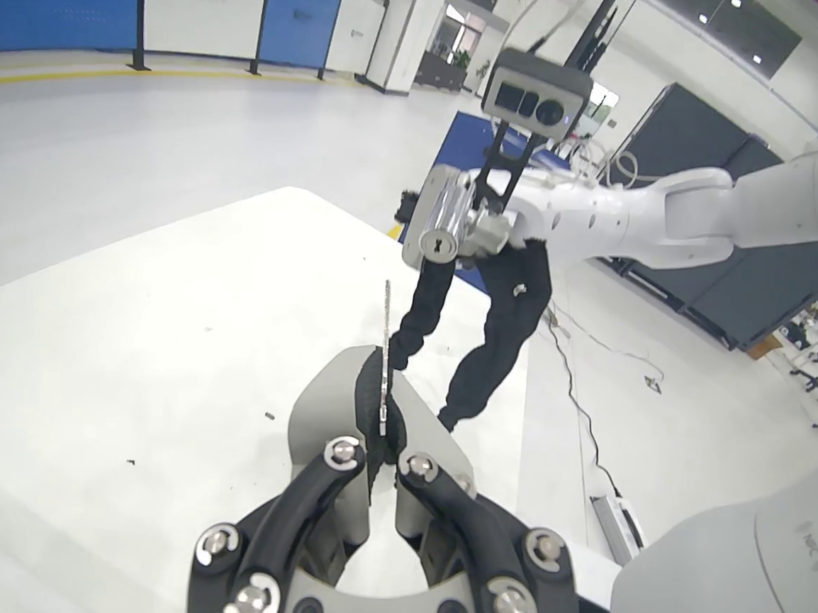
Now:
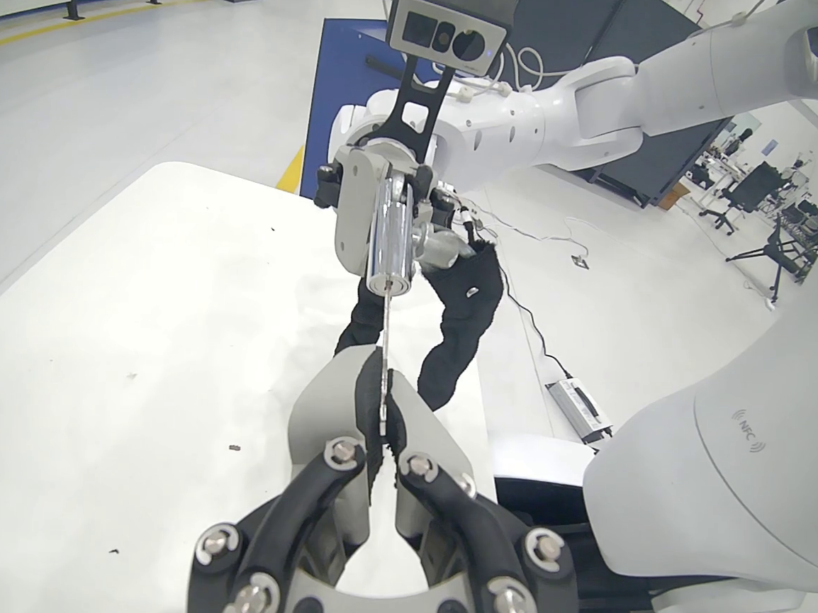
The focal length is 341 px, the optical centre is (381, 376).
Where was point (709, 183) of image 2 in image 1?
[805, 344]
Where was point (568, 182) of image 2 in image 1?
[655, 307]
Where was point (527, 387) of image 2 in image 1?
[570, 494]
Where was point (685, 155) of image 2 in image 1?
[782, 309]
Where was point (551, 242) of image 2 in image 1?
[626, 358]
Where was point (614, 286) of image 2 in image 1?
[686, 419]
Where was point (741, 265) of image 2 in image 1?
out of view
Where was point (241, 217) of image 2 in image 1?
[341, 241]
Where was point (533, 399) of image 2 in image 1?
[573, 507]
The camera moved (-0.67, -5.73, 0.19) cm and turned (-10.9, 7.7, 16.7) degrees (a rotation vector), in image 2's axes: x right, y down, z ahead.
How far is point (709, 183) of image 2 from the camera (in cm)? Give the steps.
Match in image 1: (805, 344)
Lens distortion: too large to triangulate
Depth by eye ≈ 429.5 cm
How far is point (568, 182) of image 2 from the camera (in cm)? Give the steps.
Match in image 1: (655, 307)
Lens distortion: too large to triangulate
Depth by eye ≈ 355.5 cm
